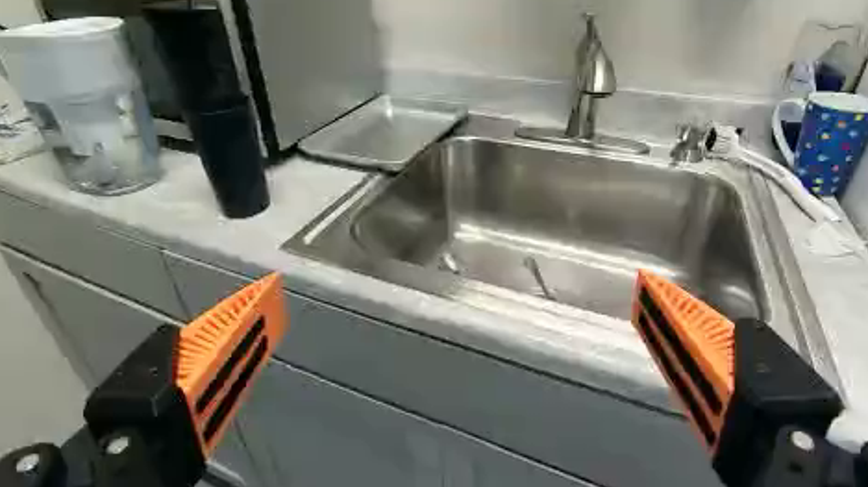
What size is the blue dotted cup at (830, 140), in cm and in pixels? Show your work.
True size ~ 13.9 cm
Opposite edges: (776, 112), (861, 156)
Size in pixels = sqrt((861 - 776)**2 + (156 - 112)**2) = 96 px
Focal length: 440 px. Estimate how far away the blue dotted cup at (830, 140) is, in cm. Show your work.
Distance from the camera = focal length * true size / size in pixels = 440 * 13.9 / 96 = 63.7 cm
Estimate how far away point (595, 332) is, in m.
0.455
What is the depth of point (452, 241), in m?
0.916
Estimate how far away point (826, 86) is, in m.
0.686
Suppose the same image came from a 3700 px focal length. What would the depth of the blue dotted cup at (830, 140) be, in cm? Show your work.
Distance from the camera = focal length * true size / size in pixels = 3700 * 13.9 / 96 = 535.7 cm
